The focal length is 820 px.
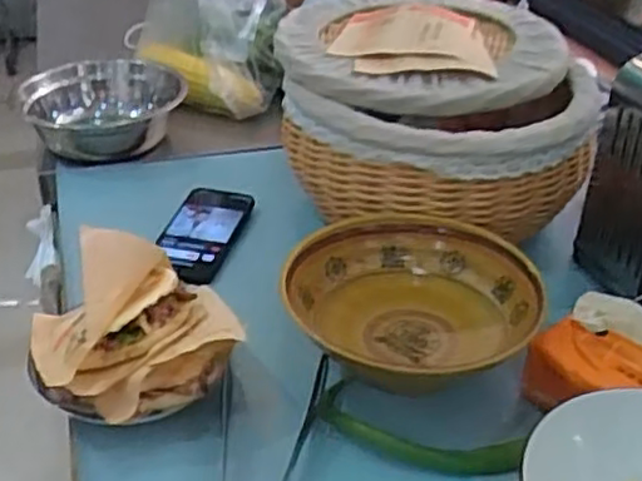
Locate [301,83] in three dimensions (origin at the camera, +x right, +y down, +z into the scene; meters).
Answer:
(-0.020, -0.158, 0.827)

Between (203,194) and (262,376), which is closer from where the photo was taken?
(262,376)

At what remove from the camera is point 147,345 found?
0.61 metres

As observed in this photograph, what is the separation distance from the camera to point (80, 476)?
58.3cm

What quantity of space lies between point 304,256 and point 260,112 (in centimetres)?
45.3

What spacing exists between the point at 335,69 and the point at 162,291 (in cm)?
29.9

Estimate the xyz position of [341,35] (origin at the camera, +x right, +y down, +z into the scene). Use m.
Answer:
(0.022, -0.220, 0.881)

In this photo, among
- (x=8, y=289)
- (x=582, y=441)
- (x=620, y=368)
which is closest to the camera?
(x=582, y=441)

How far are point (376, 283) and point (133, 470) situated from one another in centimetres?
27.2

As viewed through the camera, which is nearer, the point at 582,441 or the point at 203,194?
the point at 582,441

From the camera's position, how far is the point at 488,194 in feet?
2.50

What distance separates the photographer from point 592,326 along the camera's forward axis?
25.18 inches

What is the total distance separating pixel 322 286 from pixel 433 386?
126mm

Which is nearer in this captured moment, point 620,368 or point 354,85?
point 620,368

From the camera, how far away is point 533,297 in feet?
2.20

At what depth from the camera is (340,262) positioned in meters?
0.74

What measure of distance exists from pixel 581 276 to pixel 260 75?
53.3 centimetres

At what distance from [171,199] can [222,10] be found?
0.30 metres

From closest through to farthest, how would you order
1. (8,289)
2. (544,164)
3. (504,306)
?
(504,306) → (544,164) → (8,289)

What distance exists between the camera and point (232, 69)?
1090 millimetres

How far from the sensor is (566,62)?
0.85 meters

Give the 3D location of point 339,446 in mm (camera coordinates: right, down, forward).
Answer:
(14, 155, 619)

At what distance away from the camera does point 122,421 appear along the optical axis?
0.61 m
